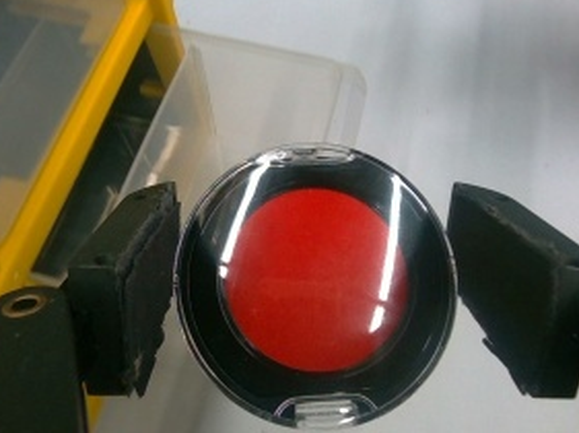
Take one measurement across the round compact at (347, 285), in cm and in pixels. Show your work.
Real span: about 5.0 cm
Endpoints: (178, 285), (454, 285)
Span in the image = 454 - 178 = 276 px
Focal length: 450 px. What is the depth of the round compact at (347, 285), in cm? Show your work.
Depth = focal length * real span / span in the image = 450 * 5.0 / 276 = 8.2 cm
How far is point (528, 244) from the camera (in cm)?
7.0
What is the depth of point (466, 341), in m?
0.238
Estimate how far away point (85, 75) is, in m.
0.169
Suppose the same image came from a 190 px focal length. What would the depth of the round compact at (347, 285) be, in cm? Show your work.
Depth = focal length * real span / span in the image = 190 * 5.0 / 276 = 3.4 cm
